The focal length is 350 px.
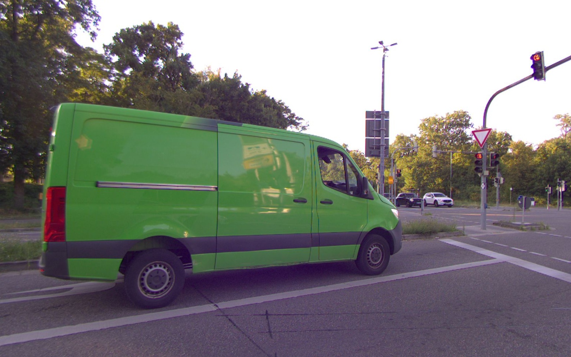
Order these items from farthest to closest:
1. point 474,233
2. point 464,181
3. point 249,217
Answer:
point 464,181
point 474,233
point 249,217

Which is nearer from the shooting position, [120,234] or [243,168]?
[120,234]

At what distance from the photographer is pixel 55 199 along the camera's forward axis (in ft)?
12.4

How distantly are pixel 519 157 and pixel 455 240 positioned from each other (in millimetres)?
64557

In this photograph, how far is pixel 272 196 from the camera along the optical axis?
5.11m

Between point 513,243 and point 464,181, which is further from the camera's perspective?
point 464,181

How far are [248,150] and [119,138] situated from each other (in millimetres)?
1645

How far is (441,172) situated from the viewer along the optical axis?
73.2 metres

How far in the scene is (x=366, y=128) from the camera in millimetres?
32681

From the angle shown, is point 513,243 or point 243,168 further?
point 513,243

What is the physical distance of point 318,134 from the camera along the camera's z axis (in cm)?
556

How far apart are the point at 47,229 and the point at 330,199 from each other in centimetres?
378

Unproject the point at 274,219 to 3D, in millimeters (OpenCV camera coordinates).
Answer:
(-159, 566, 5088)

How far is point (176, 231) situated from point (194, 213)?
0.97 ft

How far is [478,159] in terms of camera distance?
76161 mm

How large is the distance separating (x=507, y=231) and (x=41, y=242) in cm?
1389

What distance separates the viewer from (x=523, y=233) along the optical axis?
12.1m

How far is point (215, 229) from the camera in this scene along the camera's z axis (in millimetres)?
4653

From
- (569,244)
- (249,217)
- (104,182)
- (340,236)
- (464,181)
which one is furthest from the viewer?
(464,181)

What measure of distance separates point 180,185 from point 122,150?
76cm

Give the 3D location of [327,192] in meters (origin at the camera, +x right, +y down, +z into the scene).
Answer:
(0.66, 0.22, 5.63)

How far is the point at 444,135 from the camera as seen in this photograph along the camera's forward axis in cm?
7694

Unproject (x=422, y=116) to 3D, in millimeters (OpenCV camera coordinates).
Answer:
(30718, -13297, 78989)
